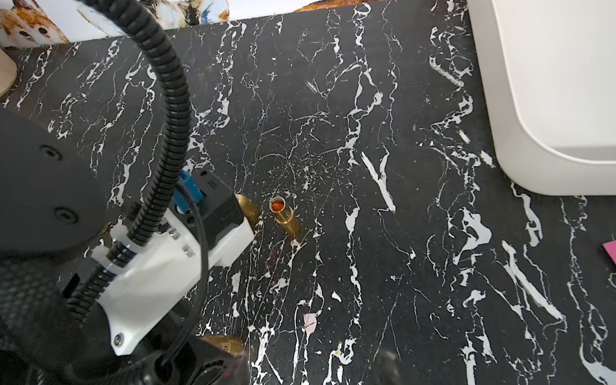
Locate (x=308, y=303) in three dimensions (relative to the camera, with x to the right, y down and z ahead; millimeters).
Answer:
(0, 106, 301)

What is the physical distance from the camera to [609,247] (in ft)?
0.858

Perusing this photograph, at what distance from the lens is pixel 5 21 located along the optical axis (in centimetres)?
61.6

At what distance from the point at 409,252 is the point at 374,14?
0.346 metres

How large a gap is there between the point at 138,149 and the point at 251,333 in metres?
0.304

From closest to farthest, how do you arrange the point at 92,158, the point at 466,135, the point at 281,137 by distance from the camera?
the point at 466,135, the point at 281,137, the point at 92,158

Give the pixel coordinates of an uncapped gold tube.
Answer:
(283, 214)

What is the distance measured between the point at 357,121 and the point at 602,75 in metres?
0.282

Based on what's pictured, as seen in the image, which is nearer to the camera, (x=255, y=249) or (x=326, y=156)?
(x=255, y=249)

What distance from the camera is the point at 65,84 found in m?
0.544

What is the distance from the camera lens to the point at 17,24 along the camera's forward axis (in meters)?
0.620

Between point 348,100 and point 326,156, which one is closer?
point 326,156

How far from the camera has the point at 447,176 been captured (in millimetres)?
326

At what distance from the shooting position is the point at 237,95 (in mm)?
446

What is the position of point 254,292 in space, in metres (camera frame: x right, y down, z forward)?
(-0.057, 0.100, 0.317)

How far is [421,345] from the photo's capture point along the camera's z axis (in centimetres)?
26.4

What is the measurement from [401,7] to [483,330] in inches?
16.51

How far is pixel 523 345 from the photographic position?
9.75 inches
